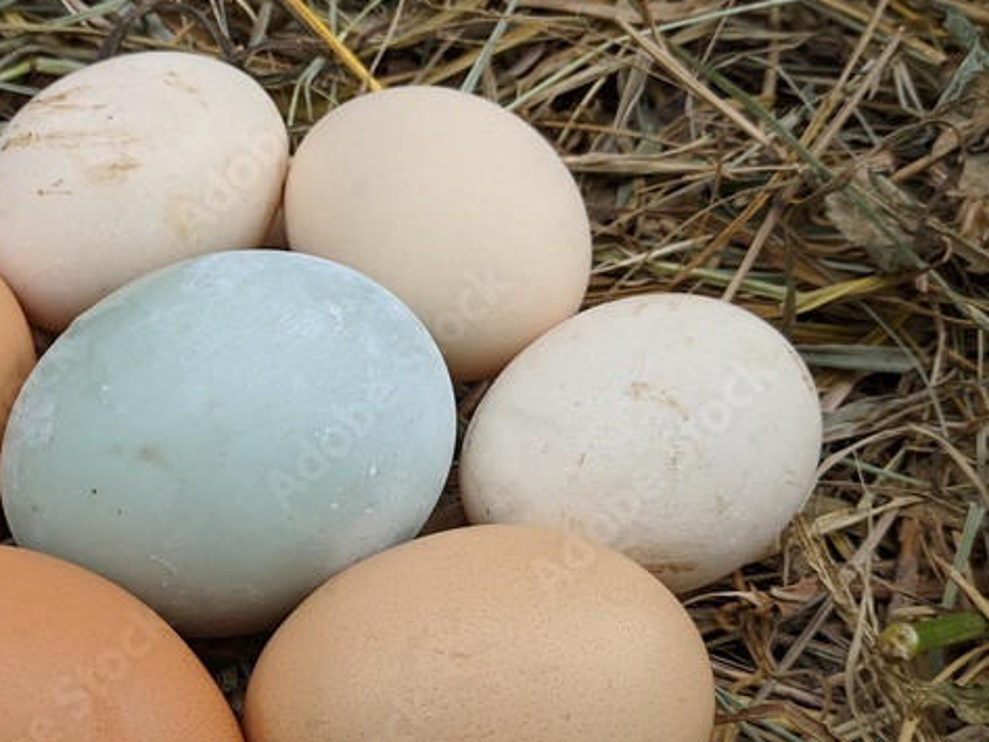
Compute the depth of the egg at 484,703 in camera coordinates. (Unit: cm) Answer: 22.1 cm
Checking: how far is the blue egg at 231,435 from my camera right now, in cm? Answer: 22.9 cm
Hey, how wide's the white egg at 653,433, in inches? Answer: 1.5 in
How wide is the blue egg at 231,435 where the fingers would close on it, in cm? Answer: 4.7 cm
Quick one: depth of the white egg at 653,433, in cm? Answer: 24.2 cm
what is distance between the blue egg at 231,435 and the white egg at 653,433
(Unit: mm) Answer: 57 mm
